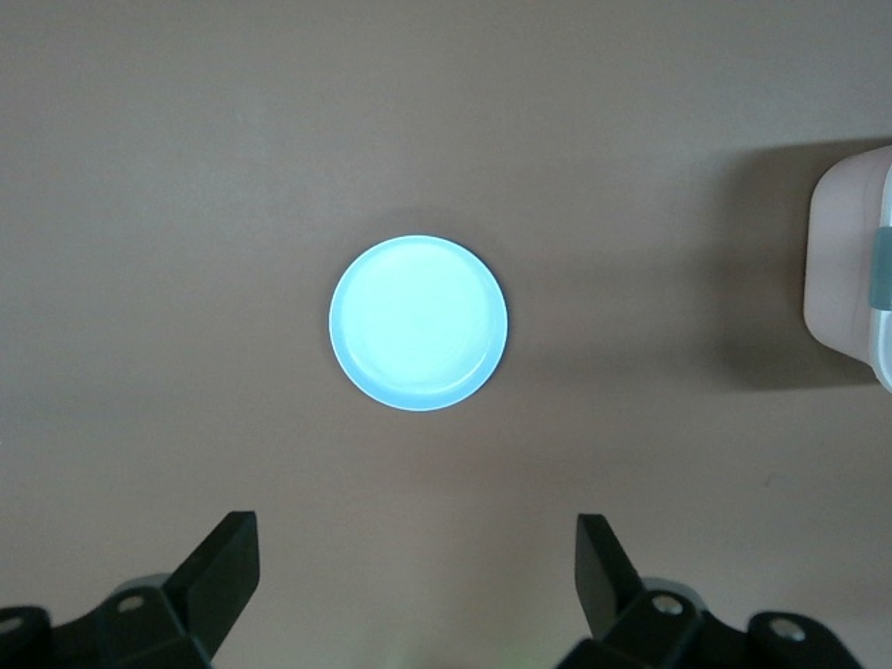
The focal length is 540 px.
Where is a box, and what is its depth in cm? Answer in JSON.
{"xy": [850, 272], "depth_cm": 47.5}
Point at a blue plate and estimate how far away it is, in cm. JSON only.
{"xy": [420, 325], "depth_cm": 57.9}
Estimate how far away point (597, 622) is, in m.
0.129
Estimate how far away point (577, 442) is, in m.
0.609
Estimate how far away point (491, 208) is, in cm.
55.5
